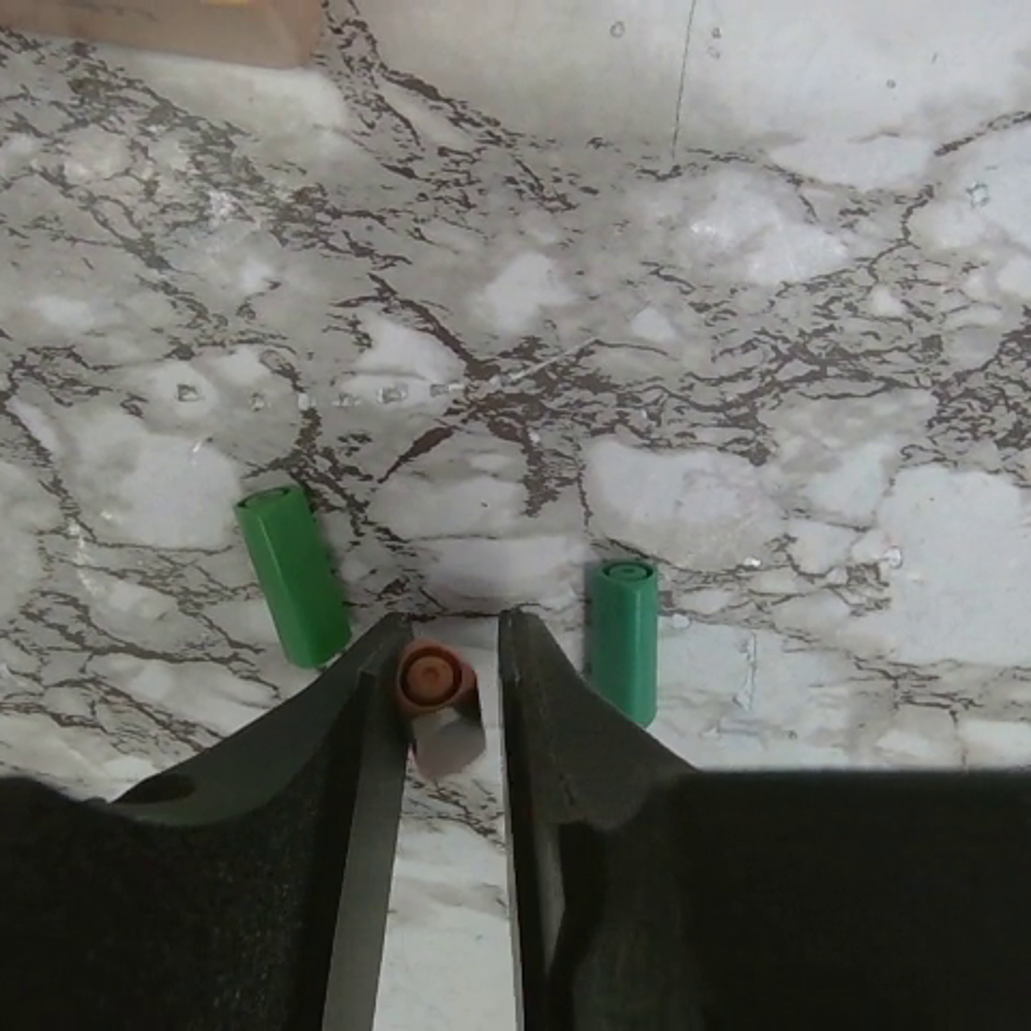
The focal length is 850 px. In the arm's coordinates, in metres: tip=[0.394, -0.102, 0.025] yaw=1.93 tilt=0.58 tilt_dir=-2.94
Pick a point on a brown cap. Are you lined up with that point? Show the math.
Brown cap: at (430, 684)
Where the gripper would land: (454, 631)
Gap right in the picture ≈ -0.004 m
Gap up in the picture ≈ 0.000 m
Picture right, in the arm's axes = (cos(yaw), sin(yaw)) = (cos(1.93), sin(1.93)) = (-0.352, 0.936)
Picture up, in the arm's axes = (-sin(yaw), cos(yaw)) = (-0.936, -0.352)
Move = gap right * picture right + gap up * picture up = -0.004 * (-0.352, 0.936) + 0.000 * (-0.936, -0.352) = (0.001, -0.004) m
Goal = tip + move = (0.394, -0.102) + (0.001, -0.004) = (0.395, -0.106) m
Length of the move = sqrt(0.001^2 + (-0.004)^2) = 0.004 m
Lined up (within 0.02 m)? 0.004 < 0.02, so yes
